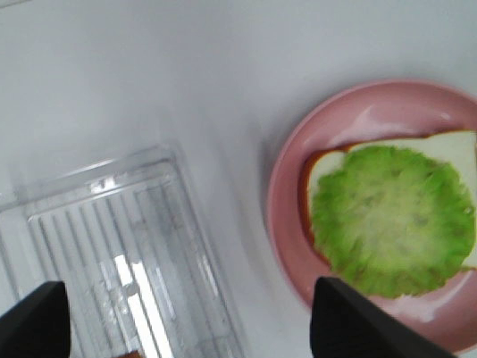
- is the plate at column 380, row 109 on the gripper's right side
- yep
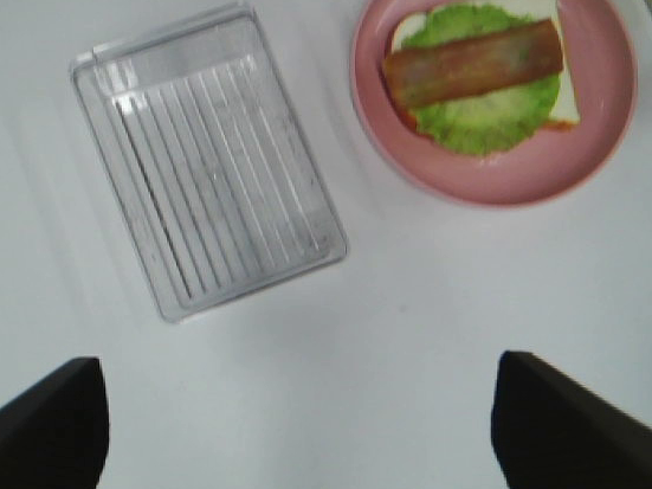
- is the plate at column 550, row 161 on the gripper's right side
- yep
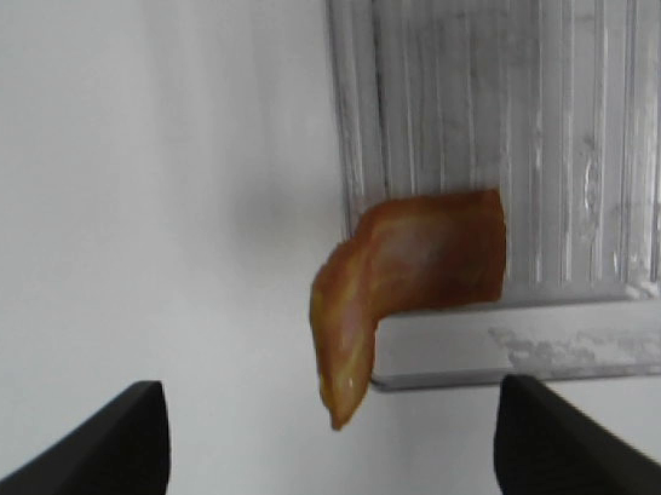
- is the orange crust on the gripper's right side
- yep
